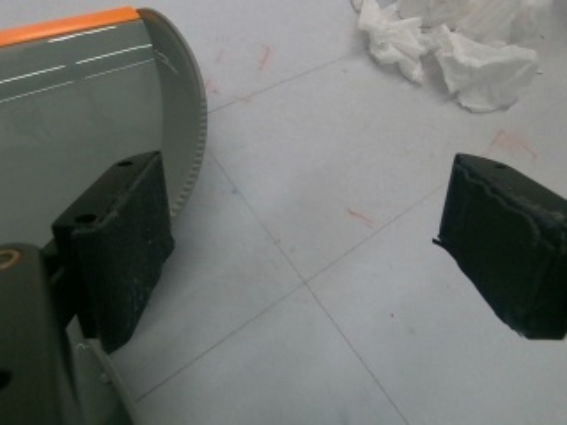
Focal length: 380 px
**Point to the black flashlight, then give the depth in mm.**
not visible

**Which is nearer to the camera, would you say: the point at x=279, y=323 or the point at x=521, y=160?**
point at x=279, y=323

